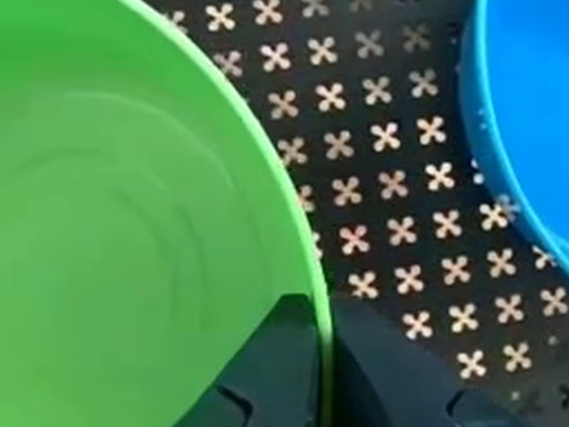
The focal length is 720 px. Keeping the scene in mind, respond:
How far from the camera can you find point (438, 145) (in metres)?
0.173

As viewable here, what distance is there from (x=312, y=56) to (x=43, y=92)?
6.7 centimetres

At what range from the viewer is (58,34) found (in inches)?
4.33

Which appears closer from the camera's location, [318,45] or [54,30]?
[54,30]

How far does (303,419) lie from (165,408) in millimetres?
76

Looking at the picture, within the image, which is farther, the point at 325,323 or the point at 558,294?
the point at 558,294

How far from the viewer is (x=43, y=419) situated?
138 mm

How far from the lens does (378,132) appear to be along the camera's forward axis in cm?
17.1

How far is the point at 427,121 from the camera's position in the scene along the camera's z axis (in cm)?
17.2

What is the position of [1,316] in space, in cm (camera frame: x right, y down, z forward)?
(-5.5, 2.0, 13.7)

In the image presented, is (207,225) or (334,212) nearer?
(207,225)

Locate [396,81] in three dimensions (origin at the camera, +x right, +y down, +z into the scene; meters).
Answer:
(0.026, -0.031, 0.170)

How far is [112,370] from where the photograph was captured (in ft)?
0.453

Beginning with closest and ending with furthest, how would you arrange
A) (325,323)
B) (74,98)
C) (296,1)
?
1. (325,323)
2. (74,98)
3. (296,1)

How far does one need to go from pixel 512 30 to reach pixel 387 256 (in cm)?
6.3

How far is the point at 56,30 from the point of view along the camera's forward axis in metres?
0.109

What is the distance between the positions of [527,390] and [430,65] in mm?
82

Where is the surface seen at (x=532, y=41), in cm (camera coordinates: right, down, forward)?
(6.1, -4.2, 17.7)

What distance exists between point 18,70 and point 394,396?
0.087m

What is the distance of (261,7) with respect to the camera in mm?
167

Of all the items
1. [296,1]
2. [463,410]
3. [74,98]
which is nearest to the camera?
[463,410]

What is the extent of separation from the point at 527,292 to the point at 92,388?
105 millimetres

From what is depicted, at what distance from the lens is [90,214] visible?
0.136 m
